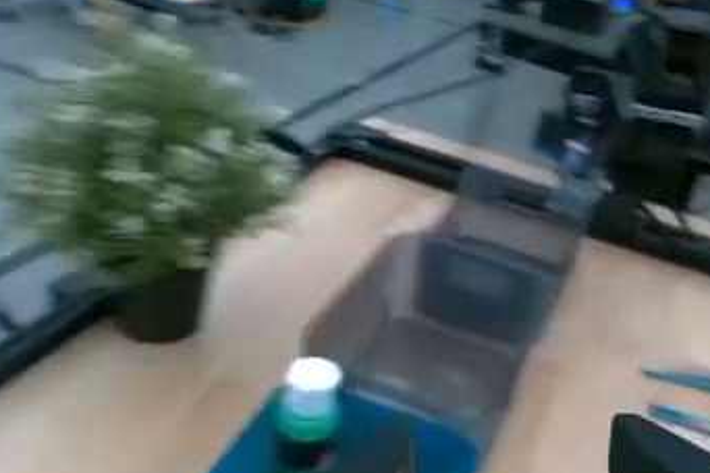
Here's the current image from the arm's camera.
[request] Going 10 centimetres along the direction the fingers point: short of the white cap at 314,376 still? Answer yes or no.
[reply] Yes
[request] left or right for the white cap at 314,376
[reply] left
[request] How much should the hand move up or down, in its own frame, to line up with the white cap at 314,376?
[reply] Down: 9.6 centimetres
